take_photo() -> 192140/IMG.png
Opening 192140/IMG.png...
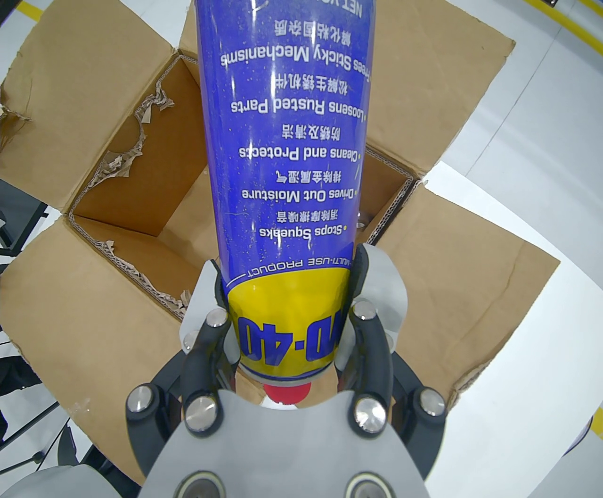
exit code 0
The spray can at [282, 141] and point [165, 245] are 0.384 meters apart.
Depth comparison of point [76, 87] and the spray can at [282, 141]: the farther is point [76, 87].
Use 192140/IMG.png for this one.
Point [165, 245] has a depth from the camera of 0.383 meters.
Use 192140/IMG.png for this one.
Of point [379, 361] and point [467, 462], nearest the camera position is point [379, 361].
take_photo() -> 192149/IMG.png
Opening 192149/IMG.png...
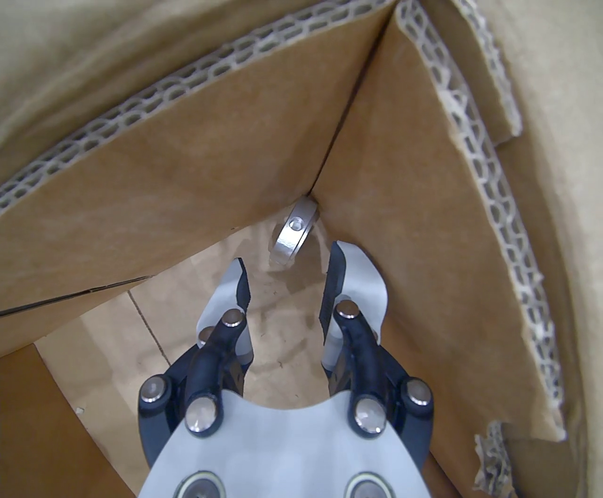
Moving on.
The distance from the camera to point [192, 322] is 0.198 meters.
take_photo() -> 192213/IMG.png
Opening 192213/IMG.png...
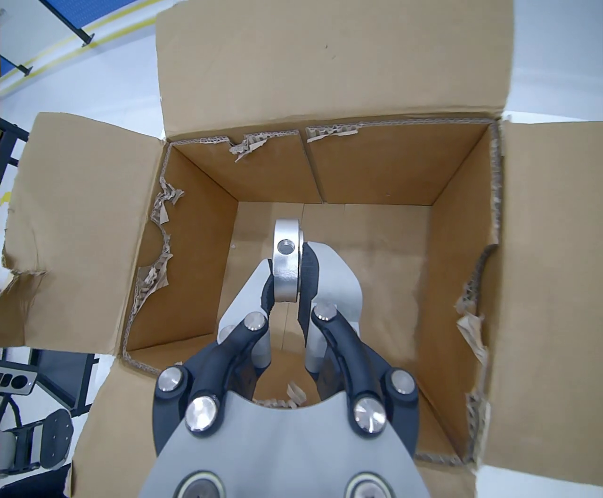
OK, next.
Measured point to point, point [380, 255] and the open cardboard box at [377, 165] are 0.136 meters apart.
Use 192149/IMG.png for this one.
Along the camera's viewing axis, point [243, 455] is 0.050 meters out.
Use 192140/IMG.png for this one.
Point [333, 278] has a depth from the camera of 0.092 meters.
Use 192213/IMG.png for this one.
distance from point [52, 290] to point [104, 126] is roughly 0.170 meters
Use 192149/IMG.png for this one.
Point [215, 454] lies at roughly 0.051 meters from the camera.
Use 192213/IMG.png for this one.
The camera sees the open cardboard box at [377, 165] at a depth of 0.230 meters.
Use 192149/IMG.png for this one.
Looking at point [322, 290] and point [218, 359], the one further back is point [322, 290].
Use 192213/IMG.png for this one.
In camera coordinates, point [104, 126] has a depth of 0.226 meters.
